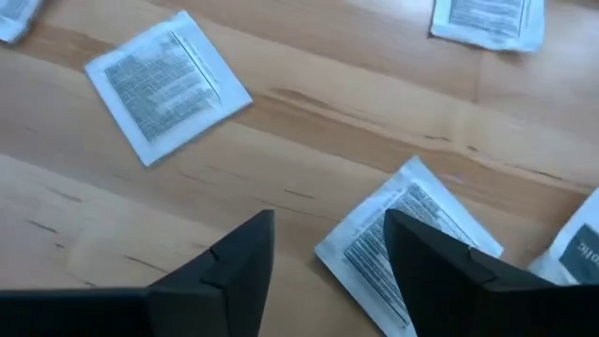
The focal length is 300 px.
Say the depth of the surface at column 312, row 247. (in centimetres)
11.1 centimetres
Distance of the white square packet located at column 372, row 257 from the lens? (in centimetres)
11.1 centimetres
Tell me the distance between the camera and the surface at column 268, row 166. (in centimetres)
11.9 centimetres
